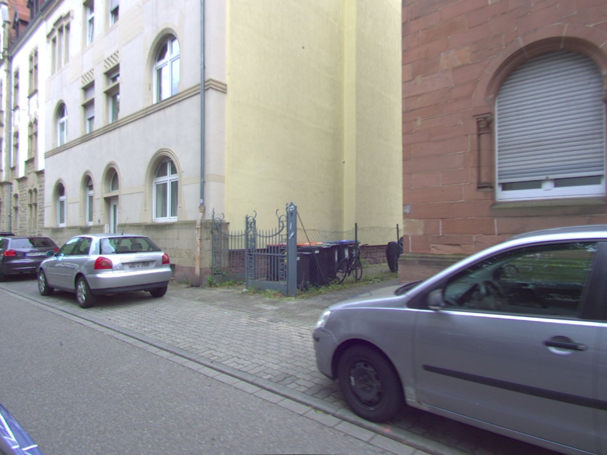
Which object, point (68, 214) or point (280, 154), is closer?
point (280, 154)

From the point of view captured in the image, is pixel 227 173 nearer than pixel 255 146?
Yes

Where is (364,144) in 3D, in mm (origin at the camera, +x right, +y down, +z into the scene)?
(2381, -3144, 14729)

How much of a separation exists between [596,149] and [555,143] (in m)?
0.48

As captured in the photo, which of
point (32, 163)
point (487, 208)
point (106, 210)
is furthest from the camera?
point (32, 163)

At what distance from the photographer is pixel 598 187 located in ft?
16.4

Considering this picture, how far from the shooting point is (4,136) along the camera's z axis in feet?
77.5

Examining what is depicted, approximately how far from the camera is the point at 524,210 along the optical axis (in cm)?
528

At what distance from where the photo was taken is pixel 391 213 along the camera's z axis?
53.6 feet

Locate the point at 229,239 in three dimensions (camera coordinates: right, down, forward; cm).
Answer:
(-201, 30, 1025)

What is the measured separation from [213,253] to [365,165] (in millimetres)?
7416

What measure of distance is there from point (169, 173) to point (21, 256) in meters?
5.17

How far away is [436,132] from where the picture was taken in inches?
239

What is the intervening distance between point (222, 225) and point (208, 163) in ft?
5.43

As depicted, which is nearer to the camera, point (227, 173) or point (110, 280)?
point (110, 280)

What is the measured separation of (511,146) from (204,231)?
7.28 m

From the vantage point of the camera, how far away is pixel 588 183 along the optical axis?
505 centimetres

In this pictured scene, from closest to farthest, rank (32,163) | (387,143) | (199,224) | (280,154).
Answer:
(199,224) < (280,154) < (387,143) < (32,163)

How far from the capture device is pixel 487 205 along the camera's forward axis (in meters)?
5.59

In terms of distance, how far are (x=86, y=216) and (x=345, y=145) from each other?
11.2 meters

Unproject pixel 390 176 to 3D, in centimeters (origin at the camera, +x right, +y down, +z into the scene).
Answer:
(373, -214, 1629)

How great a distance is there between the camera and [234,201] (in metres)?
10.4

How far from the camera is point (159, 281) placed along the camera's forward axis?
25.7 feet
